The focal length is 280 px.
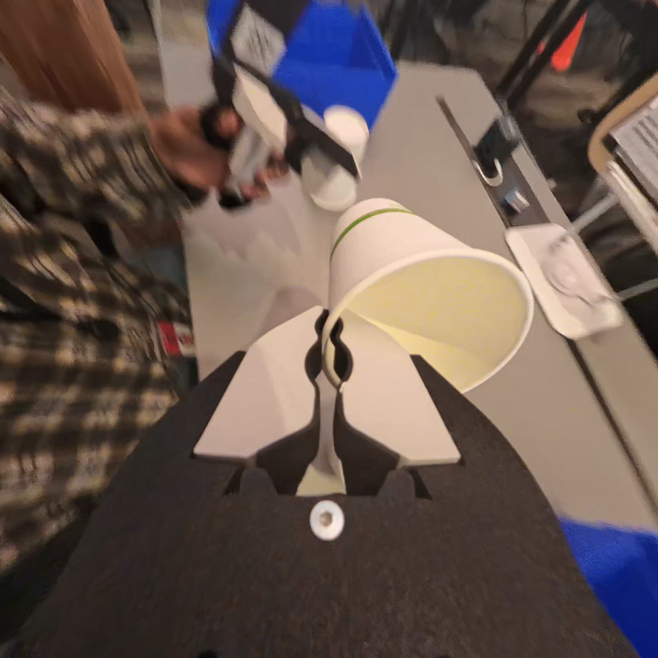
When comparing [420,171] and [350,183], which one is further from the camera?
[420,171]

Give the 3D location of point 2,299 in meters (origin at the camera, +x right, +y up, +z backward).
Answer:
(-0.305, 0.028, -0.258)

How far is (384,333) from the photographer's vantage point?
4.17 inches

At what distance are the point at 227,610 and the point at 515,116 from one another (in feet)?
10.044

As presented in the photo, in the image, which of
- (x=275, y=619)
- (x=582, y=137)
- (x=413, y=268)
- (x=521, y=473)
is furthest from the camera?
(x=582, y=137)

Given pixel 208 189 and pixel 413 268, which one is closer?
pixel 413 268

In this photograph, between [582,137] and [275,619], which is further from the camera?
[582,137]

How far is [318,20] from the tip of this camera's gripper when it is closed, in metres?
0.694

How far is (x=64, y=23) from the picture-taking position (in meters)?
0.491

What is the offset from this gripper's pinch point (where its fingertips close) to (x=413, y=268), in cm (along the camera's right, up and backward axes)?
(4.4, 2.3, -0.2)

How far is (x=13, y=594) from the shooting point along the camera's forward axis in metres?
0.273

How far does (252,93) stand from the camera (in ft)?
0.605

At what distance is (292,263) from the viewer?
16.36 inches

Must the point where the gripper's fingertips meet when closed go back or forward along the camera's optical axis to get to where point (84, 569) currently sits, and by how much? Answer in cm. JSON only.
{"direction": "back", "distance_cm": 9.8}

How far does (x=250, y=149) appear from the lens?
246 millimetres

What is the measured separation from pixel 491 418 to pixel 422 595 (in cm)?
42.8

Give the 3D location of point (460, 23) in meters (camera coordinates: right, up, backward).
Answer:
(1.191, 2.778, -2.508)

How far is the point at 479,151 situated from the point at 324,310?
705 mm

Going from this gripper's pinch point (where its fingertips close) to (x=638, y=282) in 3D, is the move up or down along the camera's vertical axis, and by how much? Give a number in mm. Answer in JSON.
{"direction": "up", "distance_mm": 158}

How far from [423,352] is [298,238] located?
330 mm

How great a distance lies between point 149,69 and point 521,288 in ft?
7.496

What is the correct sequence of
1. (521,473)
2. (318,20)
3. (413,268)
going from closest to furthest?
(521,473) → (413,268) → (318,20)

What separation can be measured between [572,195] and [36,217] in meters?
2.704

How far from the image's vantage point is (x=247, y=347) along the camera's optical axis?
358 mm

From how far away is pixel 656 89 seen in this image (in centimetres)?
35.5

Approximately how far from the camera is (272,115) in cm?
18.2

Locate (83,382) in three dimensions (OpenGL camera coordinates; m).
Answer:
(-0.271, -0.059, -0.304)
